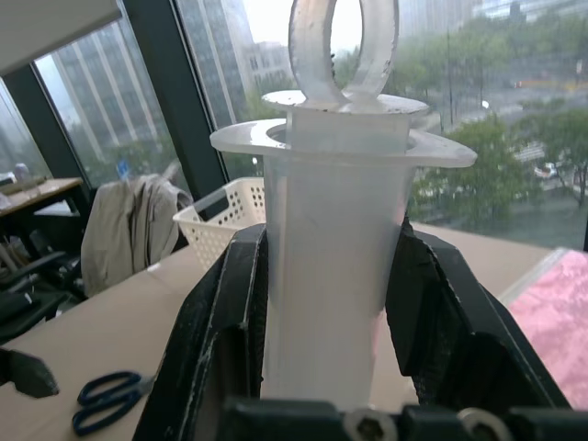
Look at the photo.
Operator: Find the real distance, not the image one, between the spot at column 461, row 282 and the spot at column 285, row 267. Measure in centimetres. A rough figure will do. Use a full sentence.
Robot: The spot at column 461, row 282 and the spot at column 285, row 267 sit about 4 cm from each other.
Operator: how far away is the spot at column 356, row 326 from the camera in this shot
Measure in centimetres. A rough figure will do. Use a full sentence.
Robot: The spot at column 356, row 326 sits 9 cm from the camera.
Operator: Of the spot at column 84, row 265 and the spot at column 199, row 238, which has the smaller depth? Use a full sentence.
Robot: Measured from the camera, the closer of the spot at column 84, row 265 and the spot at column 199, row 238 is the spot at column 199, row 238.
